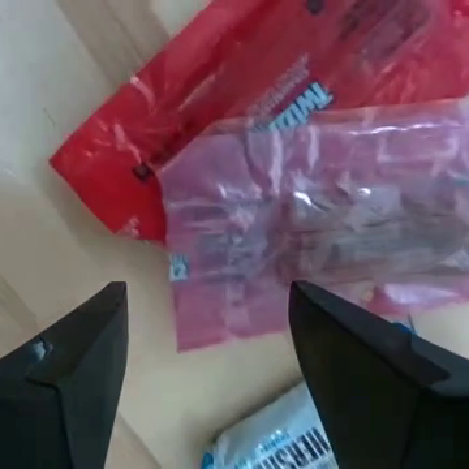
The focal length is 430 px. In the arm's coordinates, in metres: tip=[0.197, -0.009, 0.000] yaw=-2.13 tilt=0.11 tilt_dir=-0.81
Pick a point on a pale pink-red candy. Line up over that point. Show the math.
Pale pink-red candy: at (365, 215)
Going straight down, the gripper lands at: (218, 290)
Gap right in the image ≈ 0.038 m
Gap up in the image ≈ 0.022 m
Image right, in the arm's axes = (cos(yaw), sin(yaw)) = (cos(-2.13), sin(-2.13)) = (-0.531, -0.848)
Image up, in the arm's axes = (-sin(yaw), cos(yaw)) = (0.848, -0.531)
Move = gap right × image right + gap up × image up = 0.038 × (-0.531, -0.848) + 0.022 × (0.848, -0.531) = (-0.002, -0.044) m
Goal = tip + move = (0.197, -0.009) + (-0.002, -0.044) = (0.195, -0.053) m
Length of the move = √((-0.002)² + (-0.044)²) = 0.044 m
Lined up before the move (within 0.02 m)? 0.044 ≥ 0.02, so no
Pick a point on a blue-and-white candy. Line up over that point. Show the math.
Blue-and-white candy: at (280, 450)
Going straight down, the gripper lands at: (218, 290)
Gap right in the image ≈ 0.020 m
Gap up in the image ≈ -0.050 m
Image right, in the arm's axes = (cos(yaw), sin(yaw)) = (cos(-2.13), sin(-2.13)) = (-0.531, -0.848)
Image up, in the arm's axes = (-sin(yaw), cos(yaw)) = (0.848, -0.531)
Move = gap right × image right + gap up × image up = 0.020 × (-0.531, -0.848) + (-0.050) × (0.848, -0.531) = (-0.053, 0.010) m
Goal = tip + move = (0.197, -0.009) + (-0.053, 0.010) = (0.144, 0.001) m
Length of the move = √((-0.053)² + 0.010²) = 0.054 m
Lined up before the move (within 0.02 m)? 0.054 ≥ 0.02, so no
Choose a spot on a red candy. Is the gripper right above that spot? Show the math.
Red candy: at (287, 78)
Going straight down, the gripper lands at: (218, 290)
Gap right in the image ≈ 0.016 m
Gap up in the image ≈ 0.056 m
Image right, in the arm's axes = (cos(yaw), sin(yaw)) = (cos(-2.13), sin(-2.13)) = (-0.531, -0.848)
Image up, in the arm's axes = (-sin(yaw), cos(yaw)) = (0.848, -0.531)
Move = gap right × image right + gap up × image up = 0.016 × (-0.531, -0.848) + 0.056 × (0.848, -0.531) = (0.039, -0.043) m
Goal = tip + move = (0.197, -0.009) + (0.039, -0.043) = (0.236, -0.052) m
Length of the move = √(0.039² + (-0.043)²) = 0.058 m
Lined up (within 0.02 m)? 0.058 ≥ 0.02, so no
